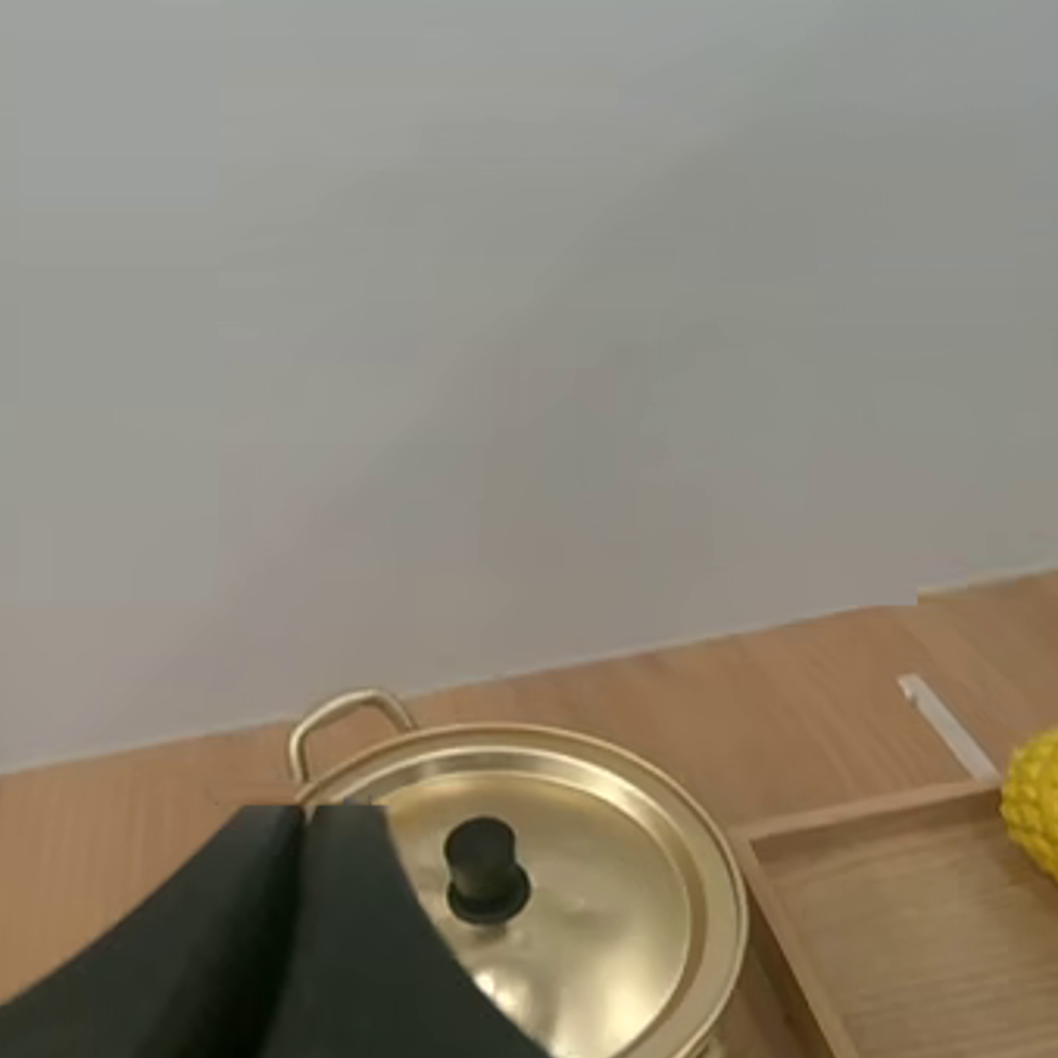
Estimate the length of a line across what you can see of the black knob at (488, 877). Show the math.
True size ≈ 3.3 cm
Opposite edges: (488, 819), (488, 922)
Apparent size = 922 - 819 = 103 px
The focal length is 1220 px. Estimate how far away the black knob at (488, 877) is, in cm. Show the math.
Distance from the camera = focal length × true size / apparent size = 1220 × 3.3 / 103 = 39.1 cm
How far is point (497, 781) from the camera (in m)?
0.456
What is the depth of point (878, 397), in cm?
56.6
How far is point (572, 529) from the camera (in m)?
0.574
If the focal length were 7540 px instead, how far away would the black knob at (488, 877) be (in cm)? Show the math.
Distance from the camera = focal length × true size / apparent size = 7540 × 3.3 / 103 = 241.6 cm
